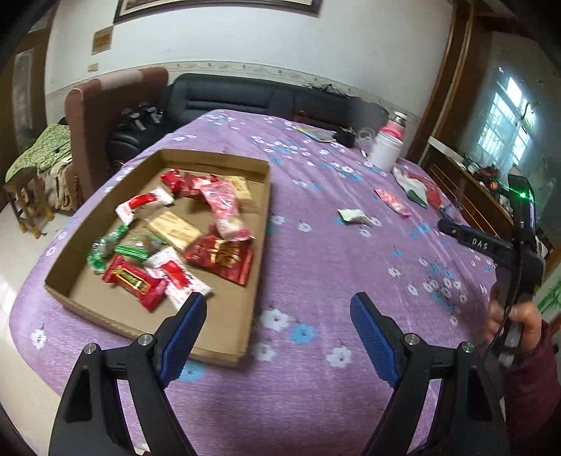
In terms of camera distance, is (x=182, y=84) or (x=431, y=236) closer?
(x=431, y=236)

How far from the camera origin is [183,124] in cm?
131.5

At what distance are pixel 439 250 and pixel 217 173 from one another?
1.485ft

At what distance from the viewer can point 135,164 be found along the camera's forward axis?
12.62 inches

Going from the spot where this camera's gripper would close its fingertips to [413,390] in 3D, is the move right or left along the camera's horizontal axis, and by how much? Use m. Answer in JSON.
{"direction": "right", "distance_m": 0.043}

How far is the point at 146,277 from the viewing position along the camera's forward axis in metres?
0.170

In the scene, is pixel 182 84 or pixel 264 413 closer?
pixel 264 413

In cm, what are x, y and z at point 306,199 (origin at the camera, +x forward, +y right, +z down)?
(36.1, 4.7, -6.2)

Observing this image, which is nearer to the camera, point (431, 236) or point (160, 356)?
point (160, 356)

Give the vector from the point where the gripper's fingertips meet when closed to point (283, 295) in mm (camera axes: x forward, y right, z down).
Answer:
(88, 5, 27)

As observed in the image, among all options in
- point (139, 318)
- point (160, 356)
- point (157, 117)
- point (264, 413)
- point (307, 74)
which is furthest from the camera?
point (307, 74)

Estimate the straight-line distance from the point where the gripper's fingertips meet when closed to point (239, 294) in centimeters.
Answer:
8.7

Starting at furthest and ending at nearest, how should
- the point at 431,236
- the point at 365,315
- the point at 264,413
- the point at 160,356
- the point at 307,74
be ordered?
the point at 307,74
the point at 431,236
the point at 264,413
the point at 365,315
the point at 160,356

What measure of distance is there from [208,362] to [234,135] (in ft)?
1.701

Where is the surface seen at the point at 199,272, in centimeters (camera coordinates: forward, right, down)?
(21.1, -8.2, 3.7)

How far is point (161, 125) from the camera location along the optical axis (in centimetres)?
119.6

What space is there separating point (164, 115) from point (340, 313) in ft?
5.623

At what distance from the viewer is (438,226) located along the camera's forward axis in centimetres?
24.4

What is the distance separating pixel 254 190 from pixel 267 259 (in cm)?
13.5

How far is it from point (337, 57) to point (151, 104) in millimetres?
1505

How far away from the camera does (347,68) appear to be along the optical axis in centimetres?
131.3

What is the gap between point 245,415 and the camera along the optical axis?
0.396ft

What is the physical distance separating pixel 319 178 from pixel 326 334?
31.4cm

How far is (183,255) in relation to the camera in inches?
8.21

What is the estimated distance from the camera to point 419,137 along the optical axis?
1.386 meters

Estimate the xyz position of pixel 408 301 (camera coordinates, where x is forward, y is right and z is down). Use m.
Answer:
(0.244, 0.175, 0.088)

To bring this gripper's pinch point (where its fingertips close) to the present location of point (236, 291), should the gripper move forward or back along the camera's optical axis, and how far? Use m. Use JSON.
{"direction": "forward", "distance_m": 0.076}
